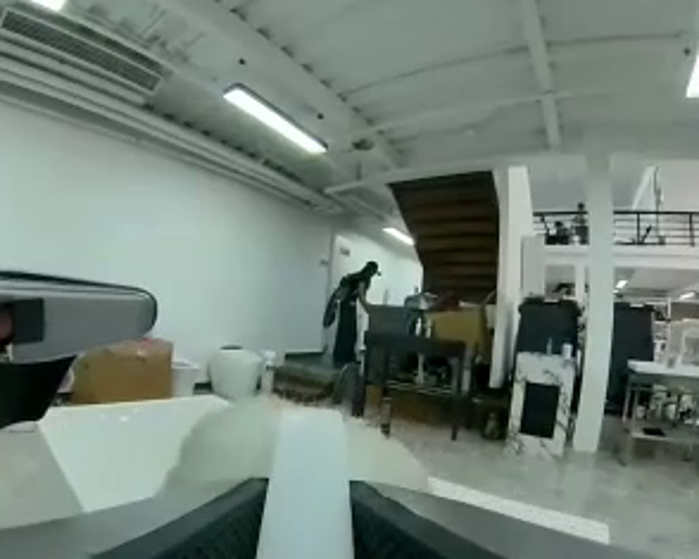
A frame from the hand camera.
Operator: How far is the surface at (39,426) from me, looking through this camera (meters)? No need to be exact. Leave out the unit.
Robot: 0.7
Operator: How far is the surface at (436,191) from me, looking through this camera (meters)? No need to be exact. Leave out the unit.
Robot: 4.3
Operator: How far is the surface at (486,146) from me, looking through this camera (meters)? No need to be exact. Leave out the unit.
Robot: 3.4
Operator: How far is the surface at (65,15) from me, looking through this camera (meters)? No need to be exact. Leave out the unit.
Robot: 1.6
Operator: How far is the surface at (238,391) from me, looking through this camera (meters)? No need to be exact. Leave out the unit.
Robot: 3.5
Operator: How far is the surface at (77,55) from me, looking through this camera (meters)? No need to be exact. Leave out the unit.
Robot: 1.9
